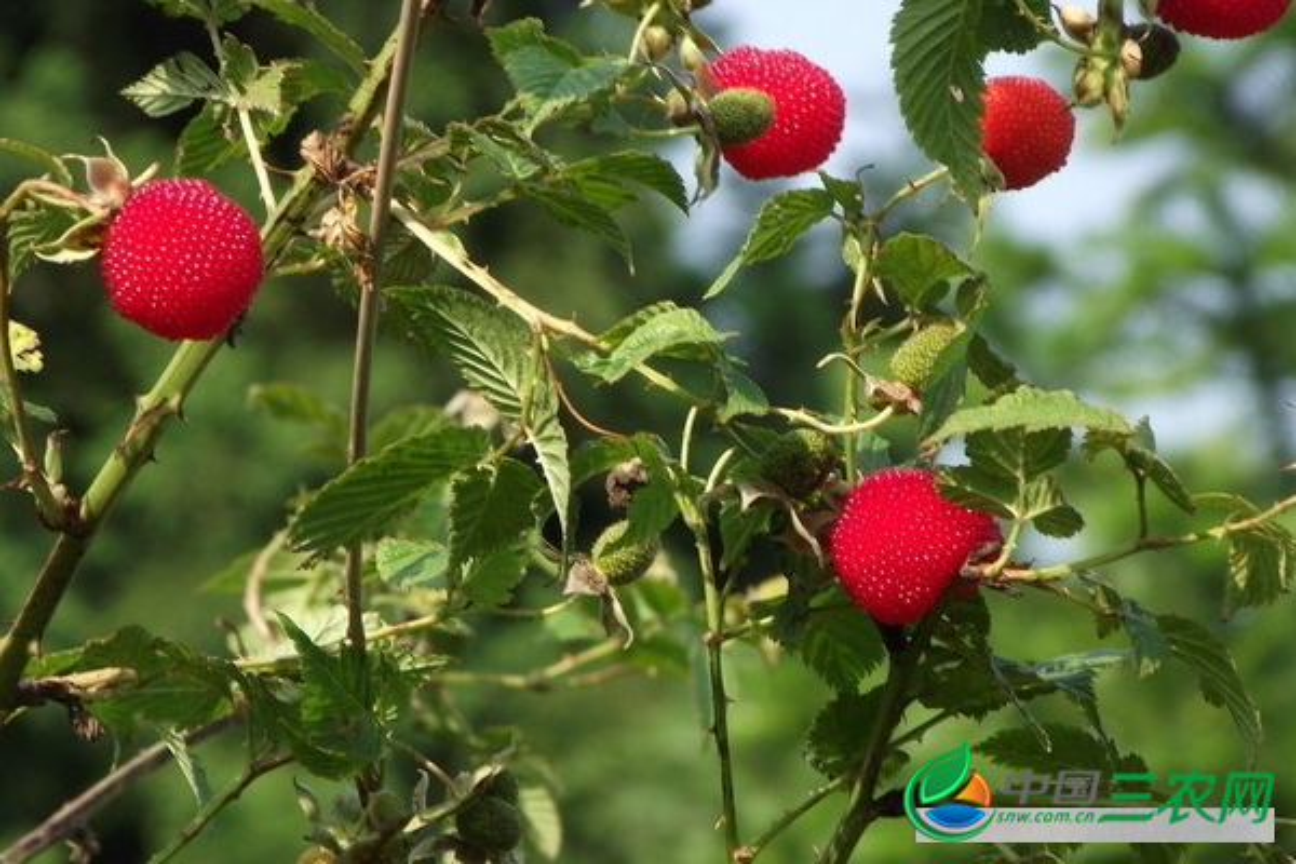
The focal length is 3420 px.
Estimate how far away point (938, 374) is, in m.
0.475
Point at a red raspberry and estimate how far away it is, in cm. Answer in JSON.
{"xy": [906, 543], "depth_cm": 46.8}
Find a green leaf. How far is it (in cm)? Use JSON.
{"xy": [1031, 415], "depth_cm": 46.0}
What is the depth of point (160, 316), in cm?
45.7
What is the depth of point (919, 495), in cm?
48.0
